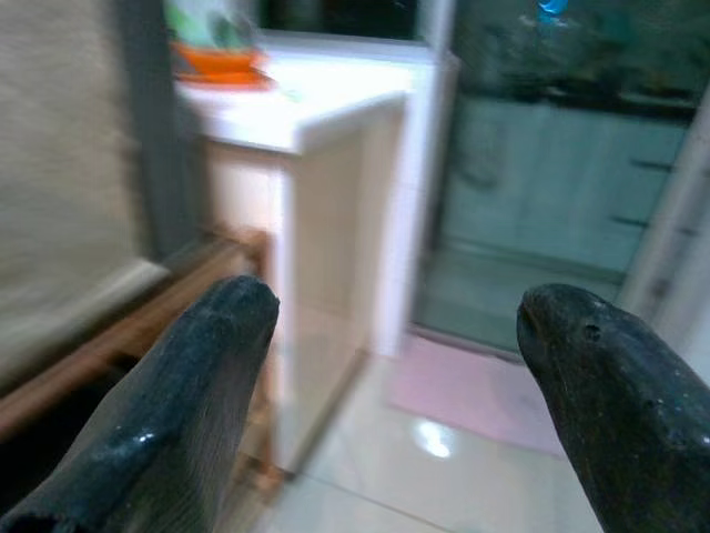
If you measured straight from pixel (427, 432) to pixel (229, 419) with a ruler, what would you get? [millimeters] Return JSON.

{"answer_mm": 1142}

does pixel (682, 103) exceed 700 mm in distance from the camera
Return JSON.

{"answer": true}

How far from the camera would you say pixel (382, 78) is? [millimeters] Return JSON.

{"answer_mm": 1026}

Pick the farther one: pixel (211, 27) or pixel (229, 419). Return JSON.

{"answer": "pixel (211, 27)"}

